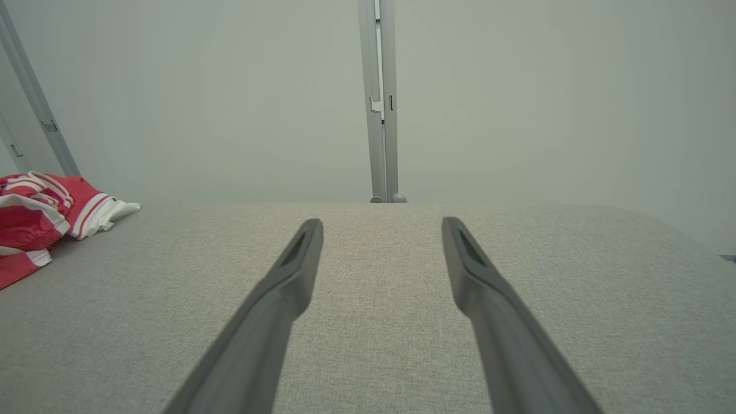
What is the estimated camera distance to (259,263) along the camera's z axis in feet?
1.14

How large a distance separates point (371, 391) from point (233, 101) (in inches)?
28.10

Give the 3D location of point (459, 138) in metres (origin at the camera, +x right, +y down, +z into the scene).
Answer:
(0.206, -0.153, 0.662)

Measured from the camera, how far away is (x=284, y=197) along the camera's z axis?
0.79 metres

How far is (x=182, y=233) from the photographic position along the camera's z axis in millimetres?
427

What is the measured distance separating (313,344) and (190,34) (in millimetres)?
758

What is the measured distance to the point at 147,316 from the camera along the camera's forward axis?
285 millimetres

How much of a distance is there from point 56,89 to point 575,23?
126.8cm

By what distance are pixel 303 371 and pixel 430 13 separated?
2.154ft

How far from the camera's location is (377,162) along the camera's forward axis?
2.319ft

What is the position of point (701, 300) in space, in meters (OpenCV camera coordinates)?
(0.313, 0.087, 0.261)

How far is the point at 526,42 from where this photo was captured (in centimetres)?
57.4

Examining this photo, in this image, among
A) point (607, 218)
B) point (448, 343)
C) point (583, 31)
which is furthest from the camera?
point (583, 31)

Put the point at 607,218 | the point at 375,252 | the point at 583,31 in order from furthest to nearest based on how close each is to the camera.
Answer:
the point at 583,31 → the point at 607,218 → the point at 375,252

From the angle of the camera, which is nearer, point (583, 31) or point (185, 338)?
point (185, 338)

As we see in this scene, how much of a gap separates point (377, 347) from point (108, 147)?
0.98m

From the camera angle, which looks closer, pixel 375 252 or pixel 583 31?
pixel 375 252

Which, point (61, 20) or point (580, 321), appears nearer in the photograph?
point (580, 321)

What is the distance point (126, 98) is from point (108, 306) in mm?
695

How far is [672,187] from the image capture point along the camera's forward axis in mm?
617

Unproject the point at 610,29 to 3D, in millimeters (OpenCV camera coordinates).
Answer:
(460, -336, 536)

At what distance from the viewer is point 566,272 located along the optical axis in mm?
305

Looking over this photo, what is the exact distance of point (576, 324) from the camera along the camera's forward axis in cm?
25.0
